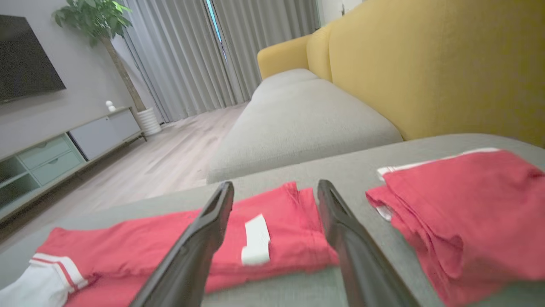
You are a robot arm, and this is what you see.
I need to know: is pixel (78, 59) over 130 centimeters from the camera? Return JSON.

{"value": true}

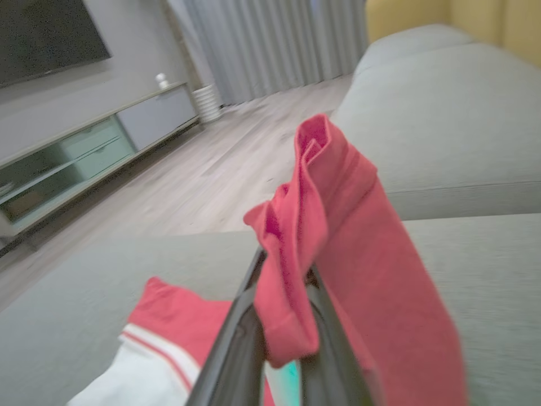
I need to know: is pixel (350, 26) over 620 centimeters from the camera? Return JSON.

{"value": false}

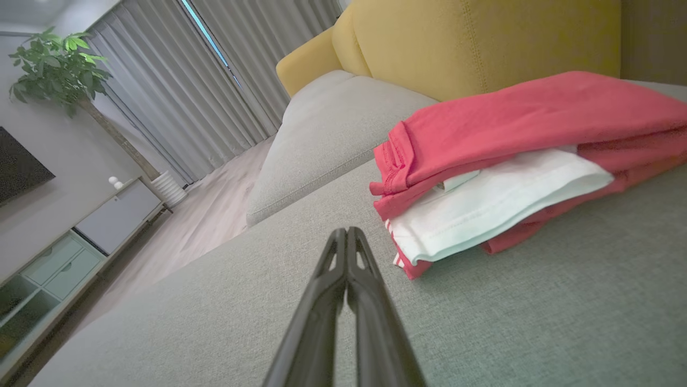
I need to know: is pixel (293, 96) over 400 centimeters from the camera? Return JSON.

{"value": false}

